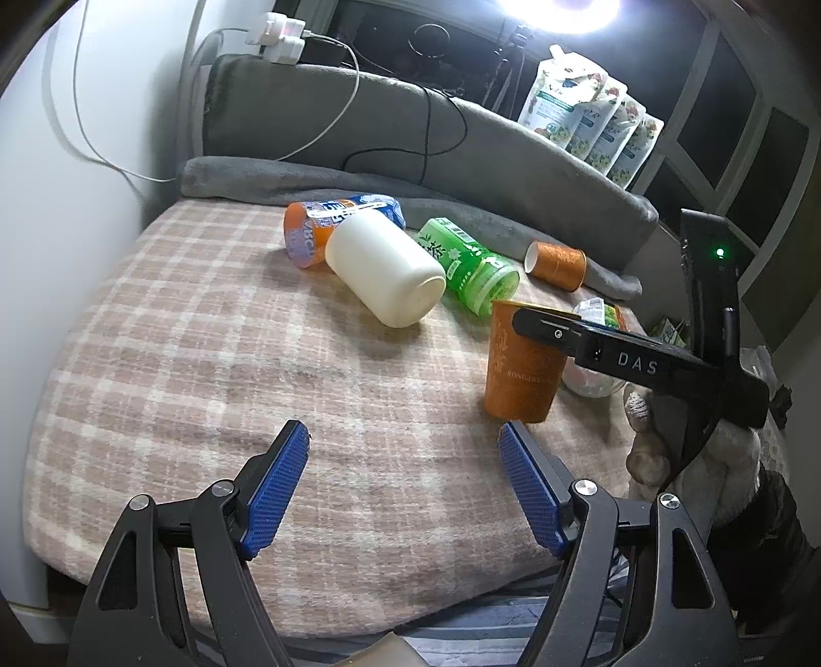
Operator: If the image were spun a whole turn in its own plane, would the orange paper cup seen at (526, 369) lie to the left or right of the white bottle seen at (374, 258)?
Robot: right
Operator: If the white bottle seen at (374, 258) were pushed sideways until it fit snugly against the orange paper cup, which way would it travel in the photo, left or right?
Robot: right
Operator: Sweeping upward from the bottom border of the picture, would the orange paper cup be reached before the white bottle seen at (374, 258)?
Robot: yes
